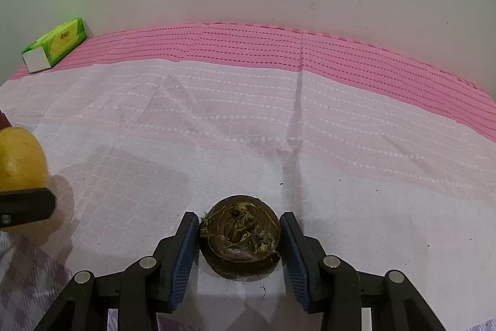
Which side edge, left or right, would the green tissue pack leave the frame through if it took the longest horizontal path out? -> right
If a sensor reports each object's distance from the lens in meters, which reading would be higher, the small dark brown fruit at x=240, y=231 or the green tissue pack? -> the green tissue pack
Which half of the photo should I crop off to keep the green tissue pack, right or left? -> right
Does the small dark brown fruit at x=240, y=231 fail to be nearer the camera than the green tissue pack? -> no
